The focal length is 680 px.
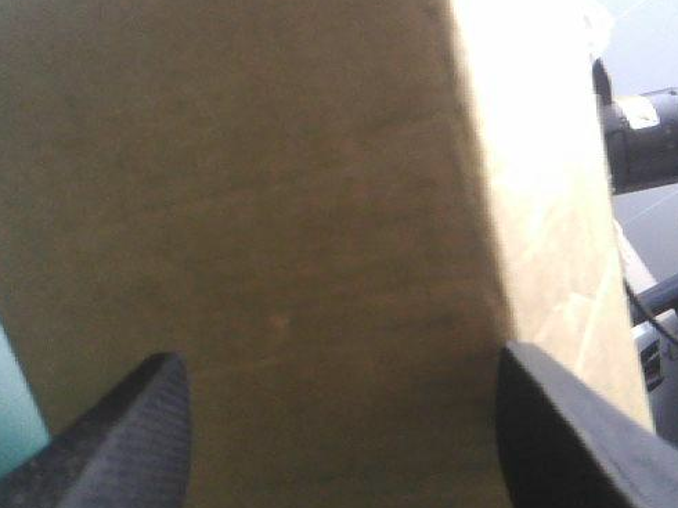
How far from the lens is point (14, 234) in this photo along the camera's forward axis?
0.431 feet

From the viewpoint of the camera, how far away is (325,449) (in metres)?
0.132

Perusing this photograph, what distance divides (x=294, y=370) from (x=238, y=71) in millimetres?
55

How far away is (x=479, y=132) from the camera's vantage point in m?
0.111

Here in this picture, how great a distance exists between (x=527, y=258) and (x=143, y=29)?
0.262ft

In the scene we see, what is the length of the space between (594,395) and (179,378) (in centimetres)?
6.4

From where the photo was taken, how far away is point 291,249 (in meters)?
0.121

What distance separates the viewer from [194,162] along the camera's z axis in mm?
119

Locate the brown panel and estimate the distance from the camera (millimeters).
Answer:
[244, 195], 119 millimeters

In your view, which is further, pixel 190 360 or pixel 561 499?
pixel 190 360

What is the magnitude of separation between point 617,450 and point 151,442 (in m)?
0.062

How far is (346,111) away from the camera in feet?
0.367

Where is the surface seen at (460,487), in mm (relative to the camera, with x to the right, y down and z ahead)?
(22, 43, 128)

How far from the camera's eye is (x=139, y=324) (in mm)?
132

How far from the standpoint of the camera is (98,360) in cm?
13.6

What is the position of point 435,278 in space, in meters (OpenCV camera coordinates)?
(0.017, 0.004, 0.118)
